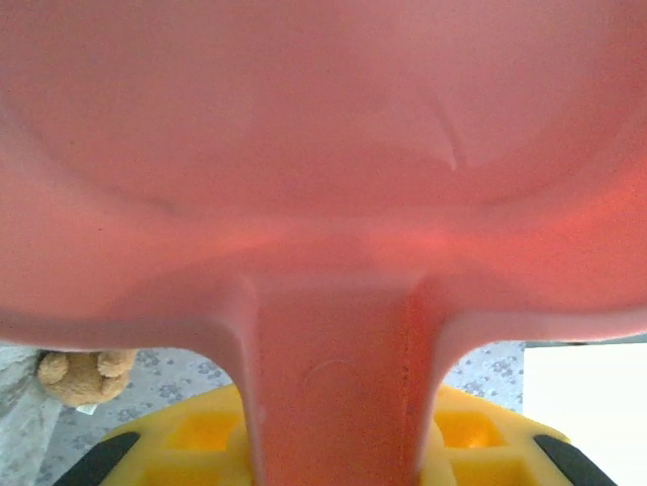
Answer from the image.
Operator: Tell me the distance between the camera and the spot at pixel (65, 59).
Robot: 0.069 m.
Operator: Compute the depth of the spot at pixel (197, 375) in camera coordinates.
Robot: 0.812 m.
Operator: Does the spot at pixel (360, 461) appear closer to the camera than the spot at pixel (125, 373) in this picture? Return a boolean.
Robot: True
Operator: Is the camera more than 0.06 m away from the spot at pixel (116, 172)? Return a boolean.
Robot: True
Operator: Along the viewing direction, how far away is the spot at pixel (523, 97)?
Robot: 0.074 m.
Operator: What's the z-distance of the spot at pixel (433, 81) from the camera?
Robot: 0.073 m.
